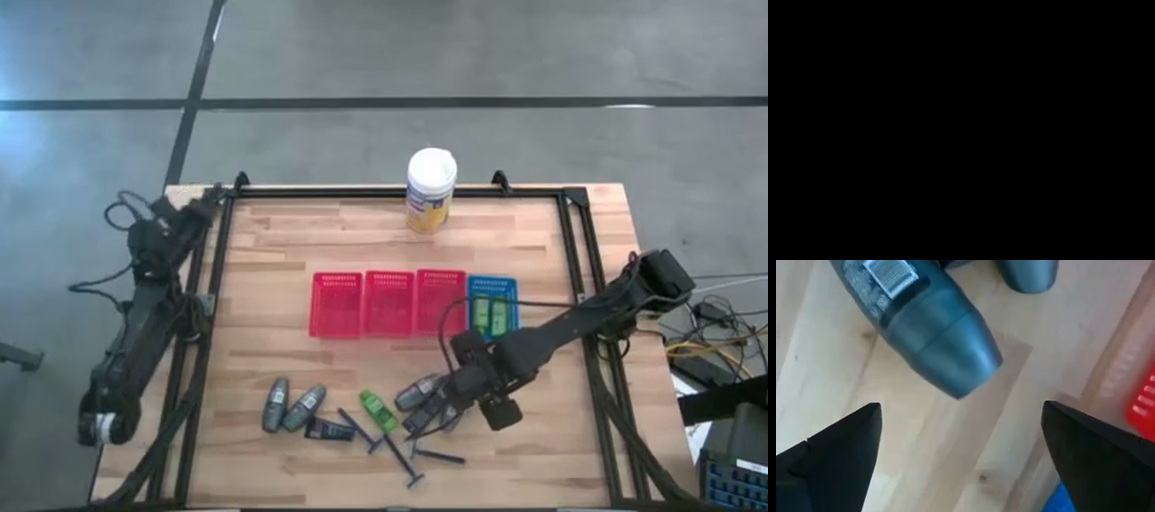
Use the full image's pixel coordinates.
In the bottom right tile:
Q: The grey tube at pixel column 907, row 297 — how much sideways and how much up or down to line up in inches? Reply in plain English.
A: You'd go 1.0 in to the left and 1.5 in up.
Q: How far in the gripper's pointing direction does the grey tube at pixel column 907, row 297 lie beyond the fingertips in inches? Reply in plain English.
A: Roughly 1.5 in ahead of the tips.
